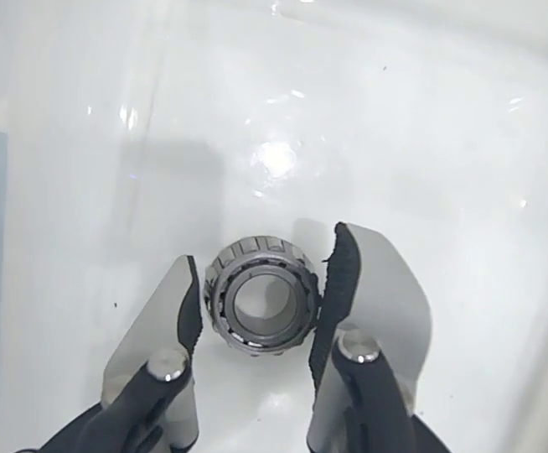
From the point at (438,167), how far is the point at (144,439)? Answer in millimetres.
Approx. 120 mm.
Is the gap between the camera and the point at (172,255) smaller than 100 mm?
Nope.
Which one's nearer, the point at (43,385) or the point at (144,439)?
The point at (144,439).
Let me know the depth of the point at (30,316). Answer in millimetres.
Approx. 130 mm.
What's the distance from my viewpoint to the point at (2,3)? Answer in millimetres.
Approx. 119 mm.
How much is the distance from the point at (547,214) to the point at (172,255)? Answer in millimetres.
Approx. 133 mm.
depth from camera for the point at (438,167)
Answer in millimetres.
Approx. 139 mm.
